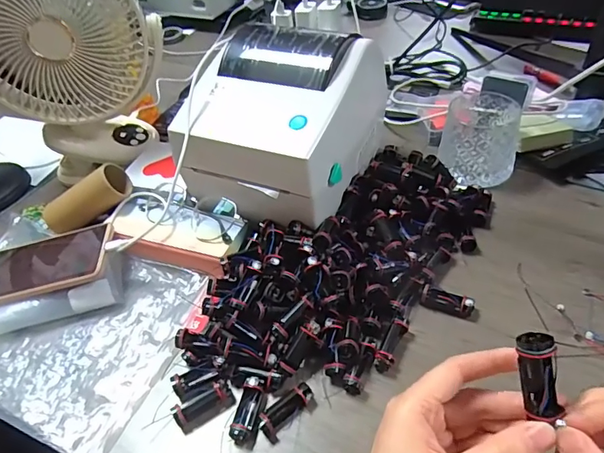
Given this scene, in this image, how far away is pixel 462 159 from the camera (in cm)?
53.7

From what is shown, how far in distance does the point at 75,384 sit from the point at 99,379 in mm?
22

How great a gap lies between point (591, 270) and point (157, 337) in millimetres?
423

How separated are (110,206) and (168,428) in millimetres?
266

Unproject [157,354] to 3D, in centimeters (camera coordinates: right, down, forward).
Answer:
(-13.3, 11.8, 42.8)

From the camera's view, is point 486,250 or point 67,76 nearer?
point 486,250

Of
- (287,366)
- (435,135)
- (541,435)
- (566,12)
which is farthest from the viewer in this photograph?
(566,12)

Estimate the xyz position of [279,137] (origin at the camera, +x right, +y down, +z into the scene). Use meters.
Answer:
(-0.021, -0.083, 0.429)

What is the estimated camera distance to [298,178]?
43.0cm

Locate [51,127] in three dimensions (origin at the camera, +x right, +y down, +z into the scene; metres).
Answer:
(-0.328, -0.129, 0.605)

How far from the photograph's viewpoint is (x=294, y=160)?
419 millimetres

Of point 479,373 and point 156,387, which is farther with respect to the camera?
point 156,387

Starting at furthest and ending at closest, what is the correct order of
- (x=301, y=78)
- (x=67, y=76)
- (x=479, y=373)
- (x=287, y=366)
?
(x=67, y=76) > (x=301, y=78) > (x=287, y=366) > (x=479, y=373)

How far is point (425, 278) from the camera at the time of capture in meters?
0.444

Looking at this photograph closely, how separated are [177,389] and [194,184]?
0.227 meters

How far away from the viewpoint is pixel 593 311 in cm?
41.3

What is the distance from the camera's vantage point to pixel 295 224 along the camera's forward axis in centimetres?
47.3

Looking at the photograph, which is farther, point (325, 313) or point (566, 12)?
point (566, 12)

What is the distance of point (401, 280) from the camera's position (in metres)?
0.448

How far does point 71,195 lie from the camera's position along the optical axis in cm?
52.7

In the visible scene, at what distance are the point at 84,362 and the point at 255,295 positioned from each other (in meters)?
0.174

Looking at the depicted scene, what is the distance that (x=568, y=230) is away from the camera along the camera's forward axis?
0.483 metres

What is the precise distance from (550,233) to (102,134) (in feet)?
1.833
